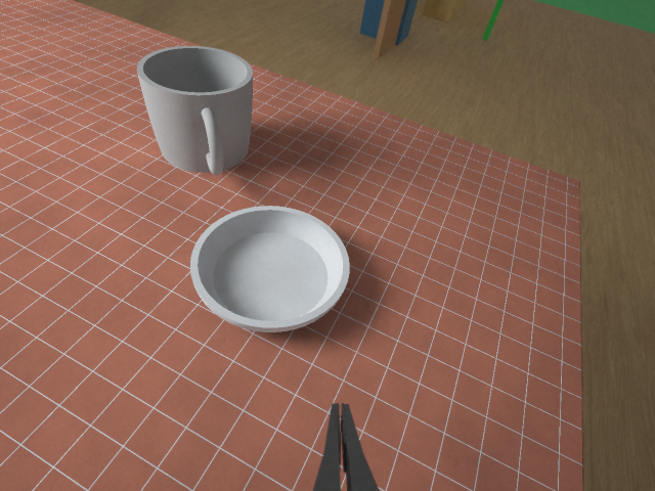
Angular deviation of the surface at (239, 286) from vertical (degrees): 90
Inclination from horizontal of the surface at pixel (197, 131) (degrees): 87
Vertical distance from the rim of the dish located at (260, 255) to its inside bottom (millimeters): 17
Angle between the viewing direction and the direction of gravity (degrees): 43
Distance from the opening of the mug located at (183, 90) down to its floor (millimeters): 69
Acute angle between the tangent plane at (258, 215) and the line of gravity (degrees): 16
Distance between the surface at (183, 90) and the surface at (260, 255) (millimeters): 195
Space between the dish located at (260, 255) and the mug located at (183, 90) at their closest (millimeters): 39
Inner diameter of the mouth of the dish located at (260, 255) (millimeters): 100
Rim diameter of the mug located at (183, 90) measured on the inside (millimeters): 83
